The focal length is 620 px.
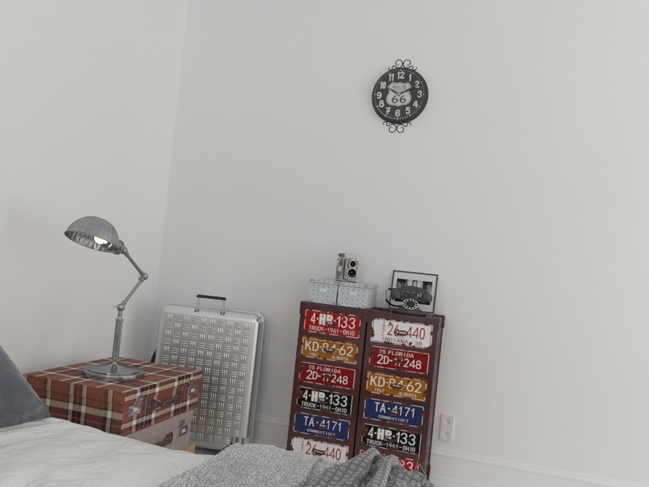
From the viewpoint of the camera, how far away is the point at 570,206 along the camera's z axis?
128 inches

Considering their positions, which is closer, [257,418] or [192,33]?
[257,418]

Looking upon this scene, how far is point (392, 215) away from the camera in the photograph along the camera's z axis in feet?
11.6

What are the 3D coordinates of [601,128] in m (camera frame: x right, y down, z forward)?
(1.45, -0.60, 3.23)

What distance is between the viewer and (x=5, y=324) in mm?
2800

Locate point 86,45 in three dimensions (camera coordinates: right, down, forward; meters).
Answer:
(-1.20, -1.00, 3.14)

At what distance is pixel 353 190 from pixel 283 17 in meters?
1.18

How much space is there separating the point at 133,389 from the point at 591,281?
231 cm

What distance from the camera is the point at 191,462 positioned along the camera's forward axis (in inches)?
70.9

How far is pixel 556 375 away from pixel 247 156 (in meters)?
2.17

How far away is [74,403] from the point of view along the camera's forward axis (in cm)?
257

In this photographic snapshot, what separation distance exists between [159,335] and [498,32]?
2.55m

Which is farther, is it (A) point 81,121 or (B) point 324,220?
(B) point 324,220

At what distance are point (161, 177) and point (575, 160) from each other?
243 cm

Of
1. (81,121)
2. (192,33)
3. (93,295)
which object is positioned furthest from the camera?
(192,33)

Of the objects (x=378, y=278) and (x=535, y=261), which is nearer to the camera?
(x=535, y=261)

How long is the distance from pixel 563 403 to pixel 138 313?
97.9 inches

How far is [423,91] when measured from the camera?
138 inches

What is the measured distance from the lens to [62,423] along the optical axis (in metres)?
2.06

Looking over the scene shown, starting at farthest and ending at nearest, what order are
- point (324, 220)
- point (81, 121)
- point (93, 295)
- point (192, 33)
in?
point (192, 33)
point (324, 220)
point (93, 295)
point (81, 121)

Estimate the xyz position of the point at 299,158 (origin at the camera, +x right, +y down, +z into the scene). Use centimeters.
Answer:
(-15, -51, 372)

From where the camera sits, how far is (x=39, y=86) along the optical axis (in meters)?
2.87

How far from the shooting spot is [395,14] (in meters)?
3.60
